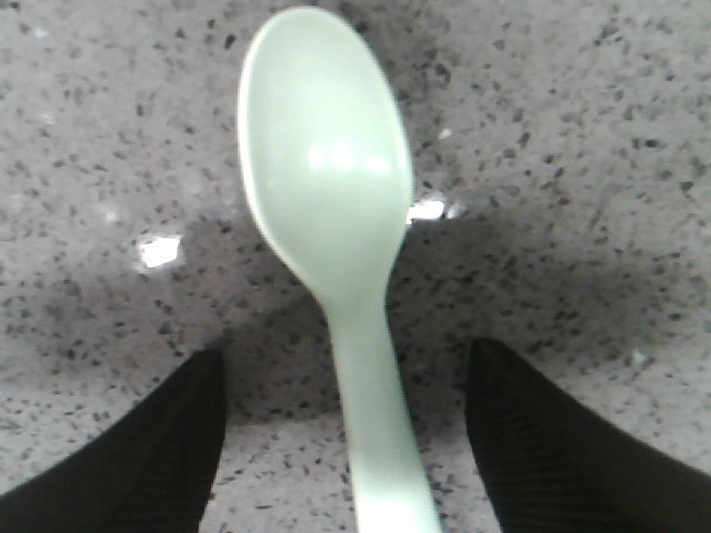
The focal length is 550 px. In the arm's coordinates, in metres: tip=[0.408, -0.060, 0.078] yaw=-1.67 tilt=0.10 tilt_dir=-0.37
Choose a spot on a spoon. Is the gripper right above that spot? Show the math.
Spoon: at (324, 156)
Going straight down, the gripper lands at: (343, 380)
Error right in the picture ≈ -0.004 m
Error up in the picture ≈ 0.050 m
Picture right, in the arm's axes = (cos(yaw), sin(yaw)) = (cos(-1.67), sin(-1.67)) = (-0.099, -0.995)
Picture up, in the arm's axes = (-sin(yaw), cos(yaw)) = (0.995, -0.099)
Move = error right × picture right + error up × picture up = -0.004 × (-0.099, -0.995) + 0.050 × (0.995, -0.099) = (0.050, -0.001) m
New position = tip + move = (0.408, -0.060) + (0.050, -0.001) = (0.458, -0.061) m
Length of the move = √(0.050² + (-0.001)²) = 0.050 m
Lined up (within 0.02 m)? 0.050 ≥ 0.02, so no
